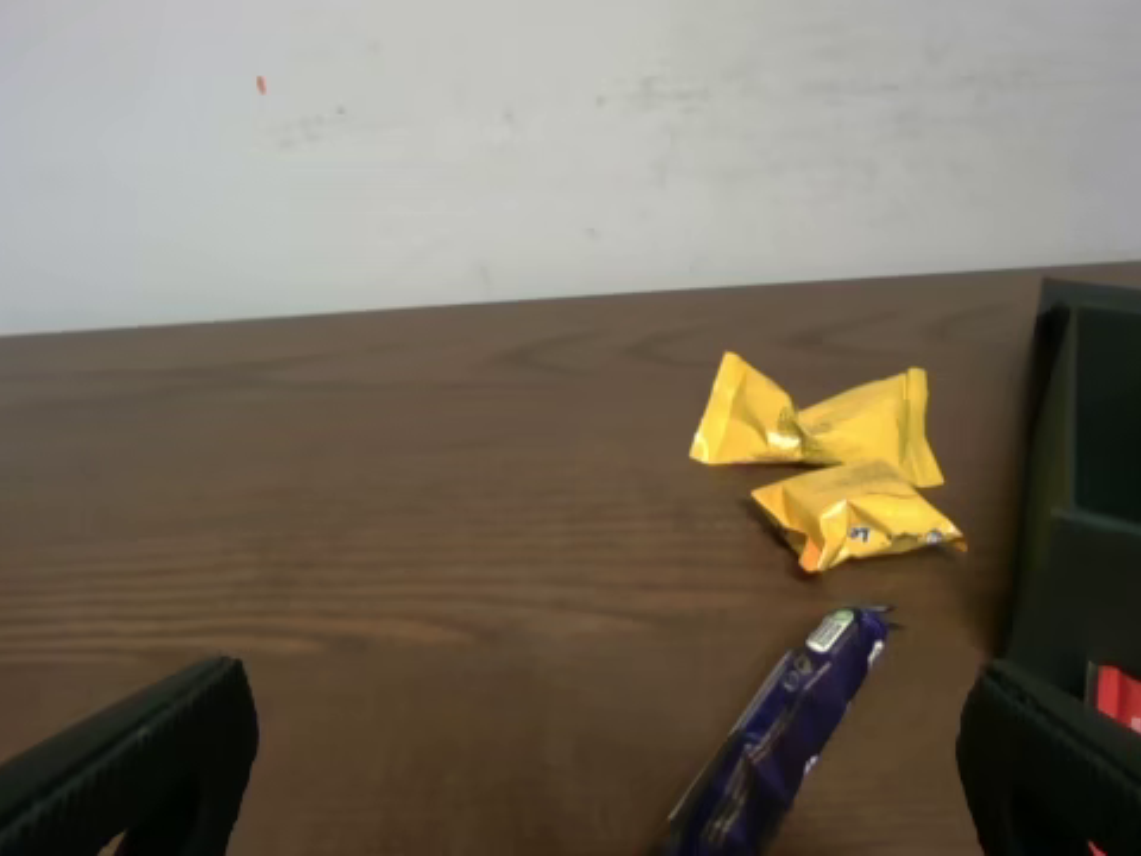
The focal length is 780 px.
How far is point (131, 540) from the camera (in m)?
0.377
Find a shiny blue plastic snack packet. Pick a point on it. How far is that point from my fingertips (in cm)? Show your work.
Where the fingertips would meet: pixel (590, 703), depth ≈ 9.5 cm
Shiny blue plastic snack packet: pixel (740, 797), depth ≈ 21.6 cm
Forward = object depth − fingertip depth = 21.6 − 9.5 = 12.1 cm
Right of the fingertips ≈ 4.1 cm
Down from the fingertips ≈ 7.0 cm
Straight-line distance = √(forward² + right² + down²) = √(12.1² + 4.1² + 7.0²) = 14.6 cm
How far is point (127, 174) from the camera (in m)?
0.552
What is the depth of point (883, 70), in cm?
53.4
